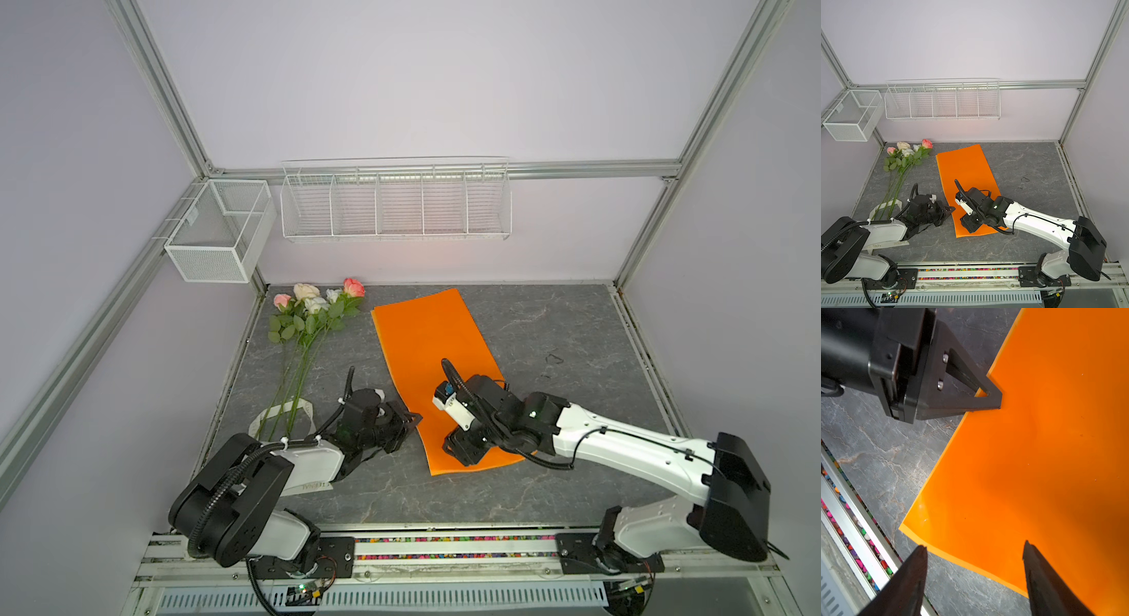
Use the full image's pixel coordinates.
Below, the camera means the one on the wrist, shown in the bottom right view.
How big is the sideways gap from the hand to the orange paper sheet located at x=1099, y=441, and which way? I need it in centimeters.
It's 14.1 centimeters to the right.
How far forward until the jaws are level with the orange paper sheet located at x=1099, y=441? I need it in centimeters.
11.6 centimeters more.
